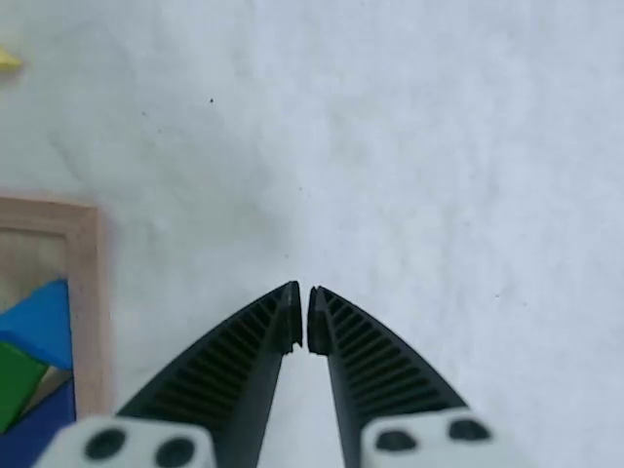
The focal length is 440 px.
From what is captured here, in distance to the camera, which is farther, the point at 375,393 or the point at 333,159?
the point at 333,159

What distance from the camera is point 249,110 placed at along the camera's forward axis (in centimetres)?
13.2

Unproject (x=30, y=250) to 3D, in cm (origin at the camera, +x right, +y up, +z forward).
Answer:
(-9.4, -0.5, 14.2)

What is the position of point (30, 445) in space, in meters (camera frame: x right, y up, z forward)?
(-0.103, -0.074, 0.154)

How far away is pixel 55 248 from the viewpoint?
141 millimetres

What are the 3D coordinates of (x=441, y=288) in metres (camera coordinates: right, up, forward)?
(0.040, -0.018, 0.147)

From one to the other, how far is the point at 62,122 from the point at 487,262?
5.53 inches

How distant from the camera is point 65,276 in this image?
144 millimetres

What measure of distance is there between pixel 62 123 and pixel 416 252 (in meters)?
0.117

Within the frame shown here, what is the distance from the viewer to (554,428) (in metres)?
0.162

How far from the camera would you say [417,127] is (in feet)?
0.437

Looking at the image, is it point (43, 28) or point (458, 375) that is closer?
point (43, 28)

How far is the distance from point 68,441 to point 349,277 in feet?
0.303

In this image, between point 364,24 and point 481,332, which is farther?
point 481,332

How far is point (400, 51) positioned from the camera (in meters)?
0.127

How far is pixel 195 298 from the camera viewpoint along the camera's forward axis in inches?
5.88

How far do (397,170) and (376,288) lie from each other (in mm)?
40

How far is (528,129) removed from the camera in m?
0.133

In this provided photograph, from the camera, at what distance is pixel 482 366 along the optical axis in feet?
0.509

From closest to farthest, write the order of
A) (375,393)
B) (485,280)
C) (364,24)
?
(375,393)
(364,24)
(485,280)

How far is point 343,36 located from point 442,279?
0.268 feet

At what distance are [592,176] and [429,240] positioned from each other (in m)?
0.053

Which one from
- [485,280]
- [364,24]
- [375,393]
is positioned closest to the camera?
[375,393]
